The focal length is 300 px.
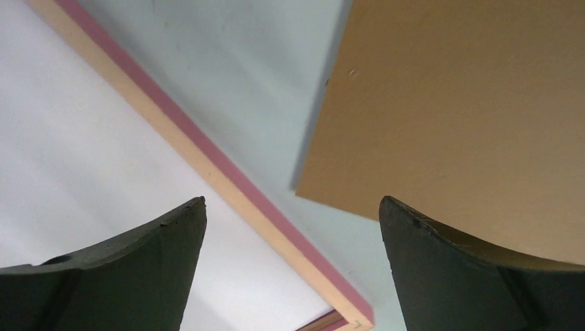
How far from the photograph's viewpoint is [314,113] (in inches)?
8.18

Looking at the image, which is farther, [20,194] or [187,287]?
[20,194]

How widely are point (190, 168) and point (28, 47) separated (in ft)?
0.488

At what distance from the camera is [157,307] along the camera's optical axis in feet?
0.319

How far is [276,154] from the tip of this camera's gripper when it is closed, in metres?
0.080

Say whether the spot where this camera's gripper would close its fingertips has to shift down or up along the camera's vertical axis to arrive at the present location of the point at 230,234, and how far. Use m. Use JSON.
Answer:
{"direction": "down", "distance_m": 0.041}

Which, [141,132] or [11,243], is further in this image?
[11,243]

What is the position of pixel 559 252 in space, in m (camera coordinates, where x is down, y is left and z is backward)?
(0.063, -0.195, -0.217)

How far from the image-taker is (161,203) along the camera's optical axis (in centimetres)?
25.8

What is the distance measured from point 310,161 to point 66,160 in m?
0.215

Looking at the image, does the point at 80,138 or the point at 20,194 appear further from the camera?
the point at 20,194

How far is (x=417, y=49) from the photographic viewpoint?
0.182 metres

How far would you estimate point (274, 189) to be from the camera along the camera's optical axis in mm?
235

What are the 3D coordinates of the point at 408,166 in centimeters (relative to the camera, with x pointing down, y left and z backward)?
(0.0, -8.0, -21.1)

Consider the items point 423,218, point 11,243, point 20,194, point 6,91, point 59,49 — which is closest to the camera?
point 423,218

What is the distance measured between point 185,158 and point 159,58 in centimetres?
7.3

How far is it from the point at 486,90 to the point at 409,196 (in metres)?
0.085

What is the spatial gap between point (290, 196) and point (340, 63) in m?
0.105

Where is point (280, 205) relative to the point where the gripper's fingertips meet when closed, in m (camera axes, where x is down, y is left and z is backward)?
(0.013, 0.010, -0.091)

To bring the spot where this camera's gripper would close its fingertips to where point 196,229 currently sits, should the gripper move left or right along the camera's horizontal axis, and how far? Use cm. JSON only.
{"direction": "left", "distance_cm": 4.3}

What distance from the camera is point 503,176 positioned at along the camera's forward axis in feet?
0.664

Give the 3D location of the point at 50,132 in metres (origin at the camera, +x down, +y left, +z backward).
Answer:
(-0.028, 0.207, -0.249)

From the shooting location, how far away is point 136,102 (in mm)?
212

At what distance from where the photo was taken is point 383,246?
0.784 ft

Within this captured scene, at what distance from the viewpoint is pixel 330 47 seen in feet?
0.623

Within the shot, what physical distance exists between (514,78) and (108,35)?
27.1 cm

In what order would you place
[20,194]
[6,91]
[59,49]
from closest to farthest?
[59,49] < [6,91] < [20,194]
